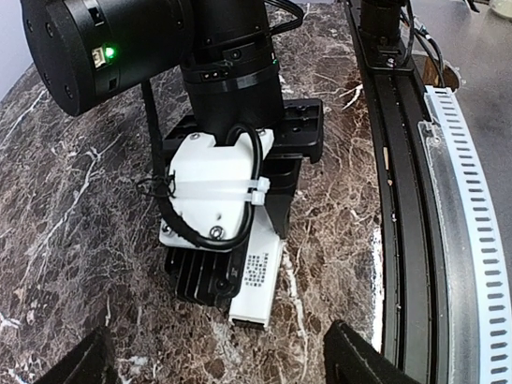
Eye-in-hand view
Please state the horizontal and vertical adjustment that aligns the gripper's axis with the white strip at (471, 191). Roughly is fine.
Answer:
25 centimetres right, 3 centimetres down.
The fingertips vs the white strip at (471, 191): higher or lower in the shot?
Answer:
Lower.
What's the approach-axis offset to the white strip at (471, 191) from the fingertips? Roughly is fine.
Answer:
Approx. 16 centimetres.
